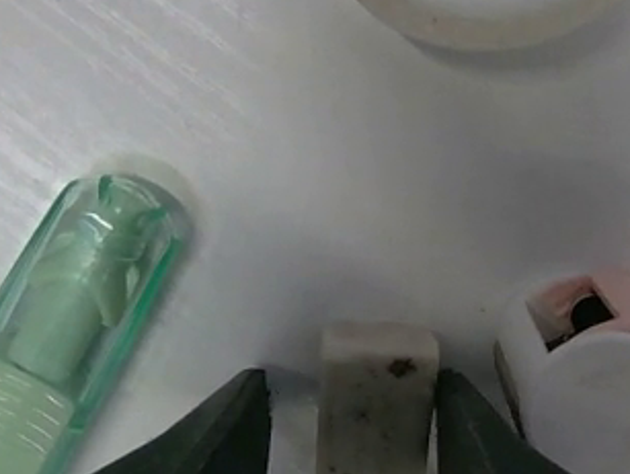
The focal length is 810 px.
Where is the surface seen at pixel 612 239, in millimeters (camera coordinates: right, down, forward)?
(51, 0, 136)

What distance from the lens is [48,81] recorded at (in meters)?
0.134

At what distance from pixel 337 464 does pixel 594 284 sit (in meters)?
0.055

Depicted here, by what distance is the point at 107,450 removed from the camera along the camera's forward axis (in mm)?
156

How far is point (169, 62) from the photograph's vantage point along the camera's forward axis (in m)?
0.132

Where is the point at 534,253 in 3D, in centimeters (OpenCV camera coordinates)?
(3.8, 0.3, 13.8)

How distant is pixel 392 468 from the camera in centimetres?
14.1

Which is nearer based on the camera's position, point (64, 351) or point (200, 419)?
point (200, 419)

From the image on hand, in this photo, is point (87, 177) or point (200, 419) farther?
point (87, 177)

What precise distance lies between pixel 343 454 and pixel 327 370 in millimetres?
16

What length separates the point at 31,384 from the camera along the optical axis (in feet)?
0.467

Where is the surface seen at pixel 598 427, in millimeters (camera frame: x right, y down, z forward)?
(44, 29, 120)

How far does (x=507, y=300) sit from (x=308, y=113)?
0.048m

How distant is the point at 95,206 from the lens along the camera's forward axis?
0.136 meters

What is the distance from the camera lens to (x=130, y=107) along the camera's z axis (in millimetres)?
135

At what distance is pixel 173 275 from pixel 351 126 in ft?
0.134

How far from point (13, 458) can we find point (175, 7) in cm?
8.4

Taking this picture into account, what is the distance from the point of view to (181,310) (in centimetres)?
14.6

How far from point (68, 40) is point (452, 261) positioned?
72 millimetres

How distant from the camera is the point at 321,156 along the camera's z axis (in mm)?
135
